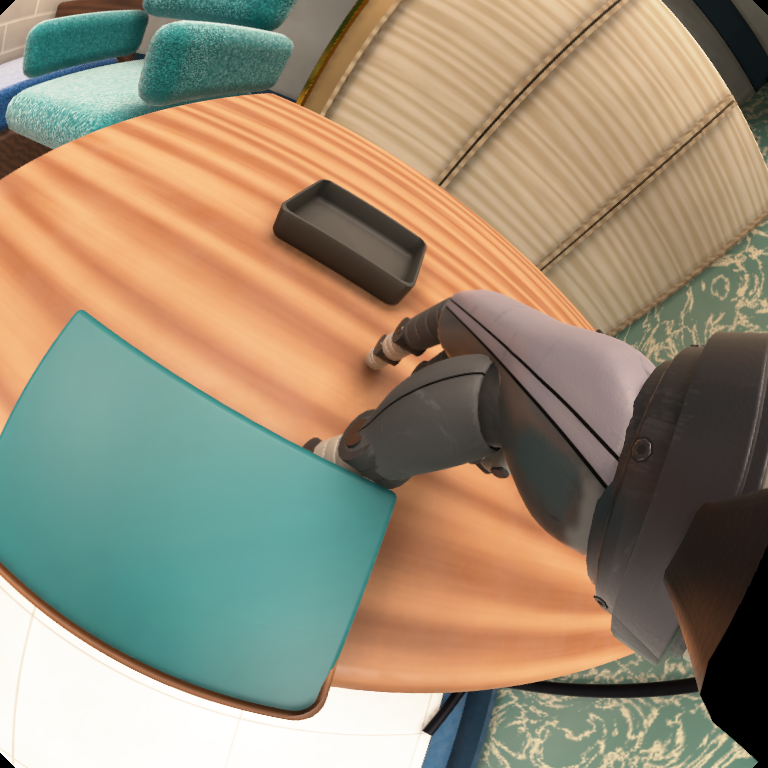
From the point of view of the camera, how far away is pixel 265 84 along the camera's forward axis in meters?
0.624

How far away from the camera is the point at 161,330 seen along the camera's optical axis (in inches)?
5.63

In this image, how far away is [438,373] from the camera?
8.2cm

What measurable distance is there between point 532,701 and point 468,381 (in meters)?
1.207

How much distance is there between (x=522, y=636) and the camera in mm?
165

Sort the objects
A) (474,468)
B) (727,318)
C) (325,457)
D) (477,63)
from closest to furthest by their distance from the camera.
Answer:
(325,457)
(474,468)
(477,63)
(727,318)

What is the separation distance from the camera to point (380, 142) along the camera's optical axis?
2.799 feet

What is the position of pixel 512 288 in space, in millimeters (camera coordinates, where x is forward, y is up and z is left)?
(431, 140, -189)

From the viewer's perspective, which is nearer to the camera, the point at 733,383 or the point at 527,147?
the point at 733,383

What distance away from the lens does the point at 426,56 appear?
593 millimetres

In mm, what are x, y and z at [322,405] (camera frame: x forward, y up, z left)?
(177, -12, 34)

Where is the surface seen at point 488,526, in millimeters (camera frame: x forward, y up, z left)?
(198, -98, -72)

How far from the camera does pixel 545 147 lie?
28.59 inches

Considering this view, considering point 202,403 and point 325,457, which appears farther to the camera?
point 325,457

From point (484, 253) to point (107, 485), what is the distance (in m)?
0.497

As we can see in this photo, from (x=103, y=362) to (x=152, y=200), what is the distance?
0.194 meters

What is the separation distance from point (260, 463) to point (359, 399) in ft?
0.358

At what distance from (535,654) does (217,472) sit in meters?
0.253

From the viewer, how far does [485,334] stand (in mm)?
86

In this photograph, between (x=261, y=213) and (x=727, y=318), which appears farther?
(x=727, y=318)

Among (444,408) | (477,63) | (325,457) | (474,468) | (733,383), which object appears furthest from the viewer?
(477,63)

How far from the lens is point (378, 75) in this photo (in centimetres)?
66.9

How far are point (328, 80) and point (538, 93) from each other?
0.930 m
